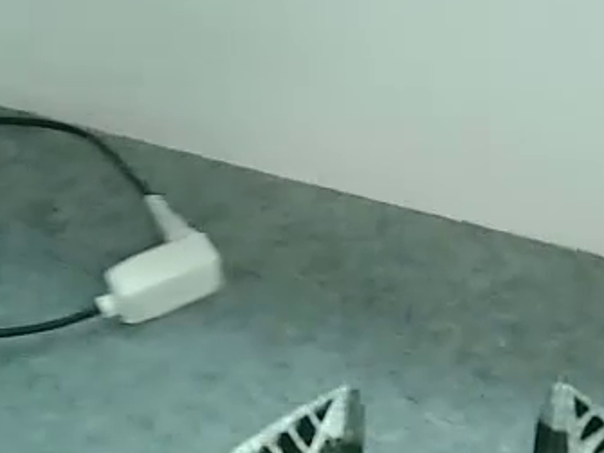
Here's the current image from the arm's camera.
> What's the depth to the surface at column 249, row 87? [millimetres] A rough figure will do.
452mm
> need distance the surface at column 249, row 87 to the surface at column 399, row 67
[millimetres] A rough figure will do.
86mm
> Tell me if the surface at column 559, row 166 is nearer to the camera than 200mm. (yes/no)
no
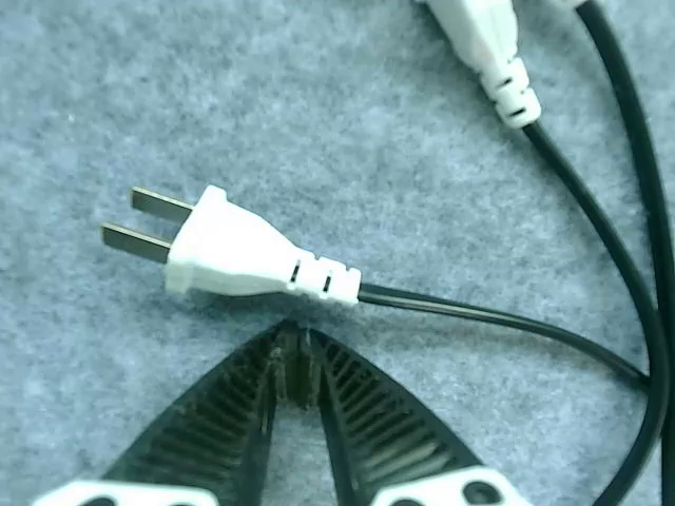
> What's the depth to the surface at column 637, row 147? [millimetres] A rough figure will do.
154mm
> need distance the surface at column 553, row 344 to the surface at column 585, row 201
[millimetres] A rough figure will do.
48mm
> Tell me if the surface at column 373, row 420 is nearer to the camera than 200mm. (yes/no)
yes
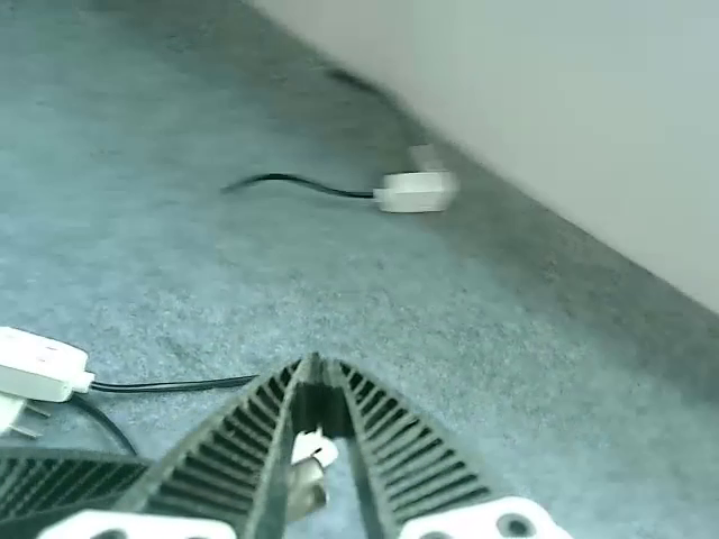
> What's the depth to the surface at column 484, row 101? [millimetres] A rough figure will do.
447mm
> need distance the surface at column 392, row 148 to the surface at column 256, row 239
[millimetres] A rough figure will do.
144mm
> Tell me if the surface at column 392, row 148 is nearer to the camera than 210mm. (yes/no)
no
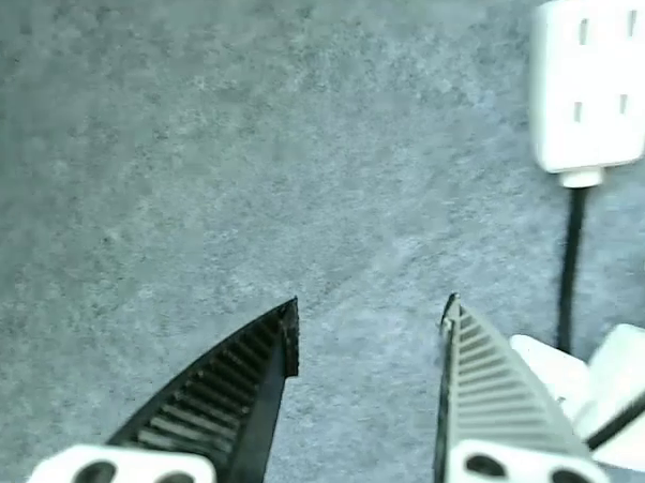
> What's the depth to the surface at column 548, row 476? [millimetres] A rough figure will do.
72mm
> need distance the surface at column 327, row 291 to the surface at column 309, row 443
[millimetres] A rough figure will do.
78mm
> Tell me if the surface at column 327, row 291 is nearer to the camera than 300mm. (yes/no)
yes
